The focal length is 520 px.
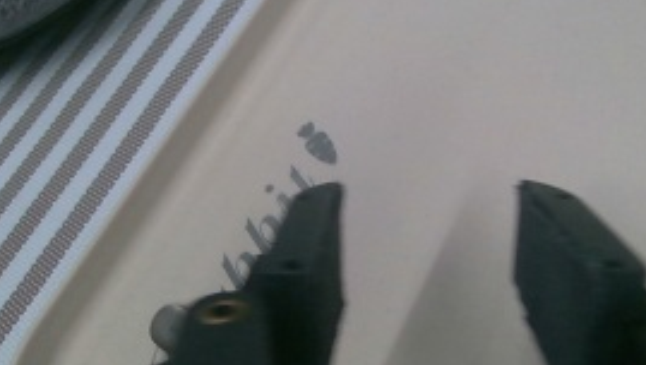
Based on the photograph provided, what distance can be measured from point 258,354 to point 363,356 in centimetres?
7.8

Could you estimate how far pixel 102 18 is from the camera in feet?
0.849

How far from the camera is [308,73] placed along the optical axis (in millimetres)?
187

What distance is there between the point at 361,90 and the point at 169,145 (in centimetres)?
6.8

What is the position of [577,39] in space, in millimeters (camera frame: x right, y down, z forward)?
(77, -43, 150)

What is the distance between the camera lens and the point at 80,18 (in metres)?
0.266

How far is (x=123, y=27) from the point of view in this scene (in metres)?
0.248

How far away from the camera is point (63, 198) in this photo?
0.692ft

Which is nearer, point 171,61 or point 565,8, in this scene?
point 565,8

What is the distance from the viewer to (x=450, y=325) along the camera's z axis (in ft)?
0.420

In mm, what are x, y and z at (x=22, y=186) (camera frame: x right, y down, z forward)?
(-121, 2, 224)

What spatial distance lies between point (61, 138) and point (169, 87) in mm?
53

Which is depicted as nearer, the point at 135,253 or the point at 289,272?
the point at 289,272

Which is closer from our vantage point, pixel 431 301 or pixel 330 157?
pixel 431 301

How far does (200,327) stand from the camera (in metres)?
0.067

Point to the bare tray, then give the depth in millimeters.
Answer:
(611,51), 144 millimeters

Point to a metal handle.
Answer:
(166, 327)

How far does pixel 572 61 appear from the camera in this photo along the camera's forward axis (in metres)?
0.147
